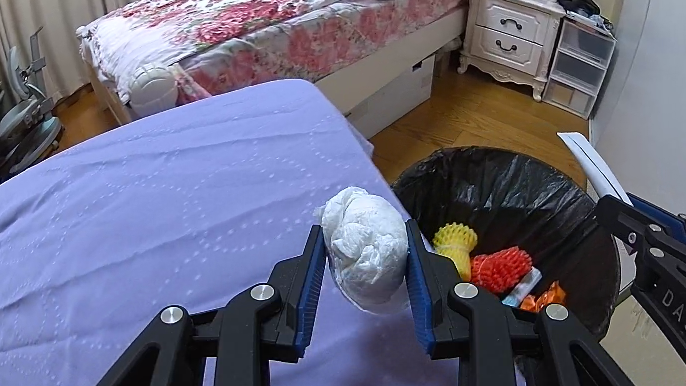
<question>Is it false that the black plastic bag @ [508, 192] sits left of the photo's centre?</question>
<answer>yes</answer>
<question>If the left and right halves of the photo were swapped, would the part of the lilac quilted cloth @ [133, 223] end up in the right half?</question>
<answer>yes</answer>
